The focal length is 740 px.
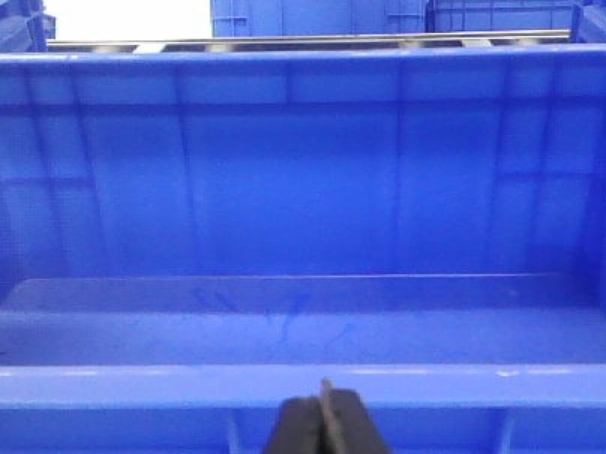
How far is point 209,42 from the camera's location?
114.1cm

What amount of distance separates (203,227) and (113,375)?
326 mm

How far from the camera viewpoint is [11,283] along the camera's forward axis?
513 millimetres

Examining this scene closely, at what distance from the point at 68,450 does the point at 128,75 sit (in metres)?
0.31

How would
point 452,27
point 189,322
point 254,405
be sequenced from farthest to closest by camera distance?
point 452,27 → point 189,322 → point 254,405

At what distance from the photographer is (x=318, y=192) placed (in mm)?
495

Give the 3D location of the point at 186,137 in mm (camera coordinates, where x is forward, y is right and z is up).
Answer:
(478, -75, 58)

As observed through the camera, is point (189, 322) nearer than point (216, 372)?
No

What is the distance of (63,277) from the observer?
528 millimetres

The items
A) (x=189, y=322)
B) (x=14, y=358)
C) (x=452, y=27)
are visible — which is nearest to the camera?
(x=14, y=358)

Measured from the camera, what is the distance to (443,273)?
0.52 metres

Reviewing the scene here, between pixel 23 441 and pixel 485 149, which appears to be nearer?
pixel 23 441

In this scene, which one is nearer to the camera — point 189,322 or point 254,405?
point 254,405

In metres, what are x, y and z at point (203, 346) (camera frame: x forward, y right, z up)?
(0.460, -0.062, -0.075)

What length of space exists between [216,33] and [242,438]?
1379mm

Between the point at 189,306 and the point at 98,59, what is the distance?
16.8 centimetres

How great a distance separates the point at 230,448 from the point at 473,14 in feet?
5.72

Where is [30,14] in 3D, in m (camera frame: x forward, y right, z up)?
(0.724, -0.262, 0.205)

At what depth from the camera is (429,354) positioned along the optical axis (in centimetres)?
44.8

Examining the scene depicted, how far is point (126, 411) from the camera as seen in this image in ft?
0.61

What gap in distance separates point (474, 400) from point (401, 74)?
0.31 metres

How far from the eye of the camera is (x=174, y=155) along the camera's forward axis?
48.4cm

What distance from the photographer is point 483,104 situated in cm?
46.6
